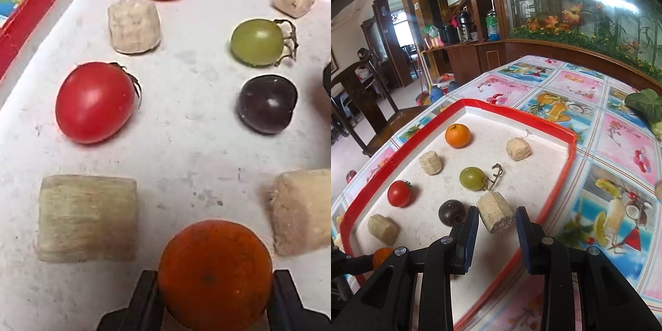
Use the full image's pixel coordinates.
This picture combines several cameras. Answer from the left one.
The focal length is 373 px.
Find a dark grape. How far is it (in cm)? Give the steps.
Location: (266, 104)
Edge pixels: (256, 133), (275, 74)
Size in pixels = sqrt((275 - 256)^2 + (133 - 74)^2) = 62 px
Real size: about 2.8 cm
Depth = focal length * real size / size in pixels = 373 * 2.8 / 62 = 16.8 cm
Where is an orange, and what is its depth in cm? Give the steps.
Location: (215, 280)
Edge pixels: (157, 278), (272, 278)
Size in pixels = 272 - 157 = 115 px
Real size: about 3.4 cm
Depth = focal length * real size / size in pixels = 373 * 3.4 / 115 = 11.0 cm
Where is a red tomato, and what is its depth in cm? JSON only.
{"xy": [94, 101], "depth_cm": 13.1}
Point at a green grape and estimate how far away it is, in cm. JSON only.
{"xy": [256, 41], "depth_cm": 17.6}
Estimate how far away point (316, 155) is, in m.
0.173
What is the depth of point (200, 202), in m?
0.148
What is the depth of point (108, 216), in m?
0.113
